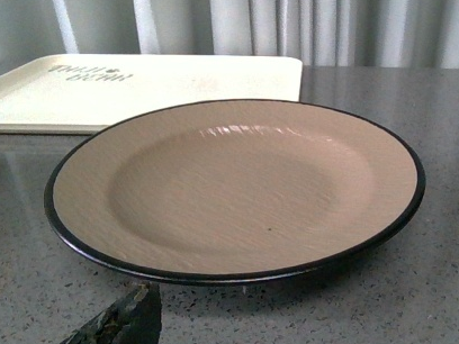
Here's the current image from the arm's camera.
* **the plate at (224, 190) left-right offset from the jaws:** left by 0.06 m
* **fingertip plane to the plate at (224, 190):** 0.20 m
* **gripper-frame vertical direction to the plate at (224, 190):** down
